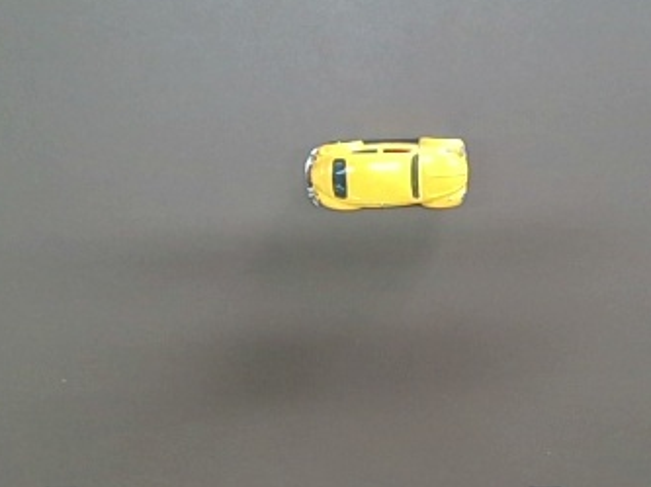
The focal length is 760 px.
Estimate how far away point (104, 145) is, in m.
0.518
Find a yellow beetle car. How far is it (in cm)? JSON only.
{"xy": [350, 175], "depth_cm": 49.4}
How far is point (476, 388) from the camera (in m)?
0.554
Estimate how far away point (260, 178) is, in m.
0.526
